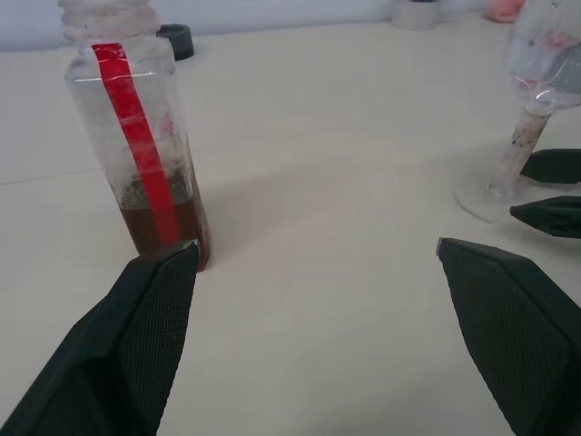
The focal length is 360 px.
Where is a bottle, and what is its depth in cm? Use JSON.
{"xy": [120, 77], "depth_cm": 14.9}
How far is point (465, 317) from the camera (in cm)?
8.8
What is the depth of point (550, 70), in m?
0.198
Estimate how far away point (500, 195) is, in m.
0.279
